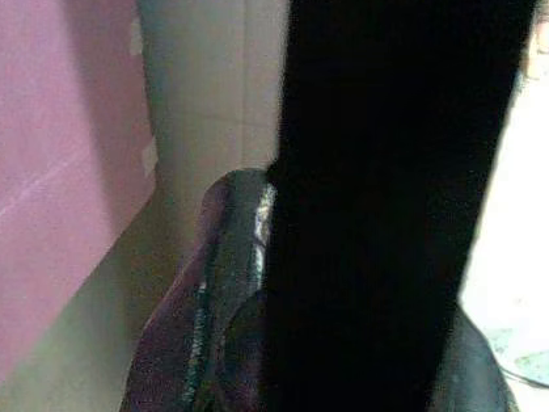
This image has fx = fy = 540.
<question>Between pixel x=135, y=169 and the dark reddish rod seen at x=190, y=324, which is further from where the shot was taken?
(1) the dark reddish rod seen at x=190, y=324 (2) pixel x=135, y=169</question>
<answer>(2) pixel x=135, y=169</answer>
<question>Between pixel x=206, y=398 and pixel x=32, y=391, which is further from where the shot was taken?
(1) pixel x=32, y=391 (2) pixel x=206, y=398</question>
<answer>(1) pixel x=32, y=391</answer>
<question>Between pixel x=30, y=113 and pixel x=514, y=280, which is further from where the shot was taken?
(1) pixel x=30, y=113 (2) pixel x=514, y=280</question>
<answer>(2) pixel x=514, y=280</answer>
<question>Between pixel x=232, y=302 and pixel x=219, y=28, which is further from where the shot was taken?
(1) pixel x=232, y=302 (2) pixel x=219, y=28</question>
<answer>(2) pixel x=219, y=28</answer>
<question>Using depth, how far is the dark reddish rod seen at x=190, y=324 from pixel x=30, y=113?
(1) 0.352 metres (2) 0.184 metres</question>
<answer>(1) 0.352 metres</answer>
